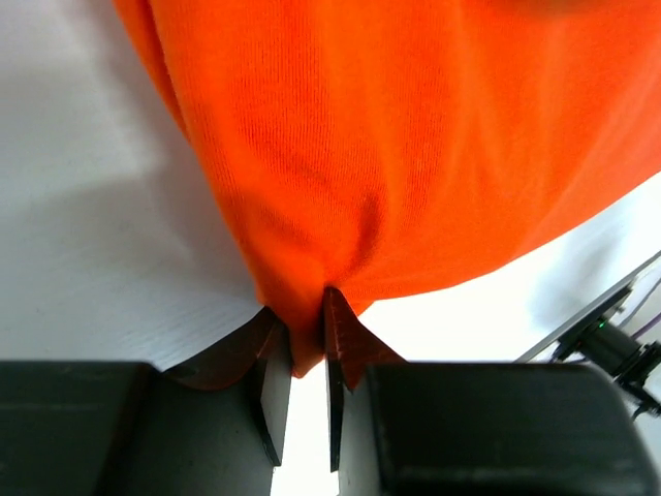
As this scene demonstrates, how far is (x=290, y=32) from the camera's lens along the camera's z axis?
0.088 metres

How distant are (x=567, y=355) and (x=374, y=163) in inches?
22.89

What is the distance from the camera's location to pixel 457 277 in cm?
20.6

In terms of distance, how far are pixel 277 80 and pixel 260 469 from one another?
8.4 cm

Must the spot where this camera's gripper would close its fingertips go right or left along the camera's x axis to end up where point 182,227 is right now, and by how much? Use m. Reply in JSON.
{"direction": "left", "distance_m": 0.030}

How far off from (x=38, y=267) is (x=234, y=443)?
63mm

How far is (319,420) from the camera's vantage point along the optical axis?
22.8 cm

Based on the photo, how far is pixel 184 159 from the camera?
93 millimetres

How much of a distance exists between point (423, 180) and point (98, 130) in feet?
0.323

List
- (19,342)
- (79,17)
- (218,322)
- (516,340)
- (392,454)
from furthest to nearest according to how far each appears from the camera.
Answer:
1. (516,340)
2. (218,322)
3. (19,342)
4. (79,17)
5. (392,454)

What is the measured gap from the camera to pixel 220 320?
0.132m

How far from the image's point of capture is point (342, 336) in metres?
0.095

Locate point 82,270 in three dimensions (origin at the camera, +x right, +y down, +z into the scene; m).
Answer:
(-0.056, 0.004, 0.094)

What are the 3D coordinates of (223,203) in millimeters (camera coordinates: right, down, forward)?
(-26, -13, 106)

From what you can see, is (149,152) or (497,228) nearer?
(149,152)

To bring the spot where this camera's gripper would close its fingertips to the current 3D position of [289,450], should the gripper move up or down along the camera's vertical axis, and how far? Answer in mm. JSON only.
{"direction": "down", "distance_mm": 96}

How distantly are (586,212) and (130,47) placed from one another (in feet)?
0.888

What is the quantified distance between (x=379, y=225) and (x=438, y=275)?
6.9cm

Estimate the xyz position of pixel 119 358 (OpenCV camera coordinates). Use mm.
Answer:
(-59, 31, 117)

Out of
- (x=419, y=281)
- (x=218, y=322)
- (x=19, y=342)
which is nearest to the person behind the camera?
(x=19, y=342)

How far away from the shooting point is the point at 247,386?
6.8 cm

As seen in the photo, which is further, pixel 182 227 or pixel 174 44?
pixel 182 227

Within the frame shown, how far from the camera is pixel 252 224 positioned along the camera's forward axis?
11.2 cm

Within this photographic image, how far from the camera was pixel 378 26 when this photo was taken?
0.330 ft

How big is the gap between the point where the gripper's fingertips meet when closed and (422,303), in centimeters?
9.0

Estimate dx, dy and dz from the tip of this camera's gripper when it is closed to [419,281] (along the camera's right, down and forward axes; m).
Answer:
(0.050, -0.003, 0.037)

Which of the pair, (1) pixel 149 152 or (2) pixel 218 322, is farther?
(2) pixel 218 322
